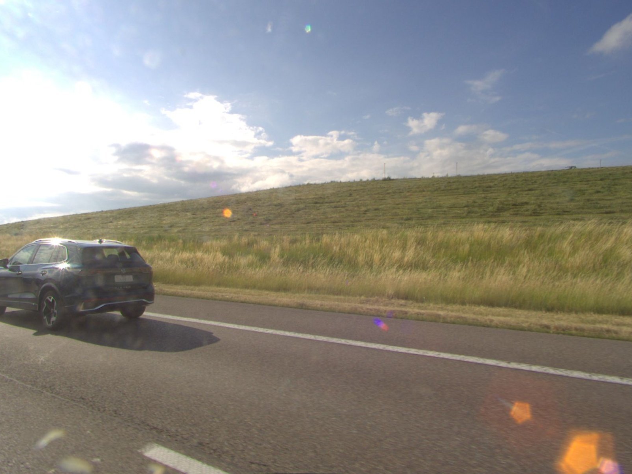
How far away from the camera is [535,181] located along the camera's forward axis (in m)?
53.0

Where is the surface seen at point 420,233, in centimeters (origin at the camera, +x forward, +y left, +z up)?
(2921, -774, 27)

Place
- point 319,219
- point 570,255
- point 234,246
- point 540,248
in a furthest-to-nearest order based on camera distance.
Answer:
point 319,219, point 234,246, point 540,248, point 570,255

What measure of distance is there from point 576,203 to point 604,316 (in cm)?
3052

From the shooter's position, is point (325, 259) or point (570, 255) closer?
point (570, 255)

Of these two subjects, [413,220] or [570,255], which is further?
[413,220]

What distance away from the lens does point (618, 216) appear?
92.5 feet

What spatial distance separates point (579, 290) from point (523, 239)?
435 inches

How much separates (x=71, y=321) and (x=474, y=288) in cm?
1013

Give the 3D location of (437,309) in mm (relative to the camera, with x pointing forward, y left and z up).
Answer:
(10140, -3113, -1813)

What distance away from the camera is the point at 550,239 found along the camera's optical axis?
2198 centimetres

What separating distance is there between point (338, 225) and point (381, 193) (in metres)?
25.0

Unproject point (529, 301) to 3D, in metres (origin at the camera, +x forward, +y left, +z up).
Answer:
(10.56, -5.65, -1.65)

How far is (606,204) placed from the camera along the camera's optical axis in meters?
32.5

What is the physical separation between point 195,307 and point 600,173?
61.7m

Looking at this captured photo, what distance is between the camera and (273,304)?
10.6 meters

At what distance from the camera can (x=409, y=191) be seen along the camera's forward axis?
5937 cm

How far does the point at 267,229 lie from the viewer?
3935cm

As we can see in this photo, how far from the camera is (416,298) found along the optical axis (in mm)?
11795

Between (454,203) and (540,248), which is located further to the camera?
(454,203)

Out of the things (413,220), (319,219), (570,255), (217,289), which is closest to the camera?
(217,289)

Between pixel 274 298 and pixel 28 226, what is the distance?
8146 cm

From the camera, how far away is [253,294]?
43.4 ft
